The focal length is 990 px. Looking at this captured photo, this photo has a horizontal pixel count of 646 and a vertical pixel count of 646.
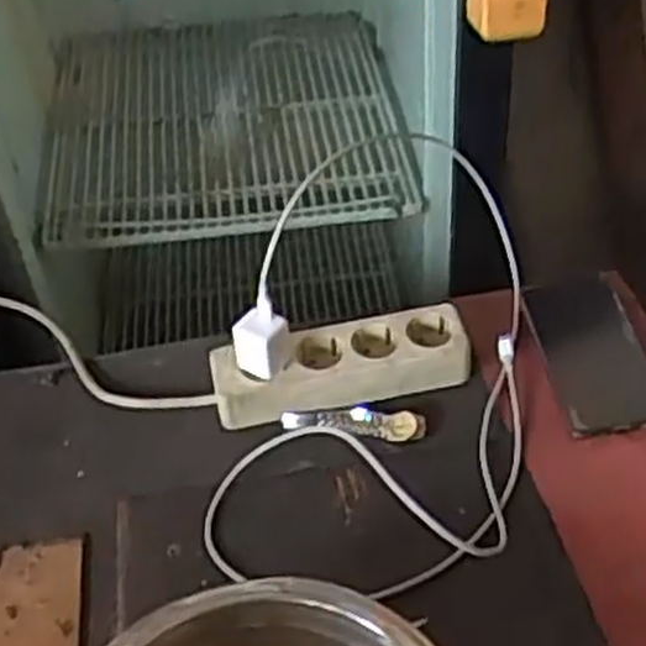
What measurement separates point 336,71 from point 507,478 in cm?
60.5

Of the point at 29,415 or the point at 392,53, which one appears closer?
the point at 29,415

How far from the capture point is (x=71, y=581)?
0.669 meters

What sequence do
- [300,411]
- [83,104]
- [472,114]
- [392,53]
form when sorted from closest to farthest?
[300,411], [472,114], [83,104], [392,53]

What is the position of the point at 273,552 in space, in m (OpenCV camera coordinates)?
(-0.035, 0.161, 0.688)

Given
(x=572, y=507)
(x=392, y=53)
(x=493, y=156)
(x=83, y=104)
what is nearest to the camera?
(x=572, y=507)

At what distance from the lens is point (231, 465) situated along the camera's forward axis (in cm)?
74.1

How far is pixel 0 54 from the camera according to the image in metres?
1.084

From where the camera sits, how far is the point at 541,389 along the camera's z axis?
30.76 inches

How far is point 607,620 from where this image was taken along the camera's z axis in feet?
2.054

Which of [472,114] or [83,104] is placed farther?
[83,104]

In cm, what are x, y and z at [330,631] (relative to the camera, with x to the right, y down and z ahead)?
(0.4, 18.3, 57.9)

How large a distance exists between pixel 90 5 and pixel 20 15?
0.375ft

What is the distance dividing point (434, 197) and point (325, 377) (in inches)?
13.27

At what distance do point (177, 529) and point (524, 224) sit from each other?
83.4 centimetres

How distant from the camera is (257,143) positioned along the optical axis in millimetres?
1031

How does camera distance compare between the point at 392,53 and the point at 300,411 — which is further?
the point at 392,53

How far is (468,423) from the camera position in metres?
0.757

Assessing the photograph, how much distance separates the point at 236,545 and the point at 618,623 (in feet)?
0.858

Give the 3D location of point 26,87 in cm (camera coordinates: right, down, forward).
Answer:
(-33.3, -26.5, 113.0)

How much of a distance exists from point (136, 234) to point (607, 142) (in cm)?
75.1

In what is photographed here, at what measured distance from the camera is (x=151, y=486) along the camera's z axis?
2.387 feet

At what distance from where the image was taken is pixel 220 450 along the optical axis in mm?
751
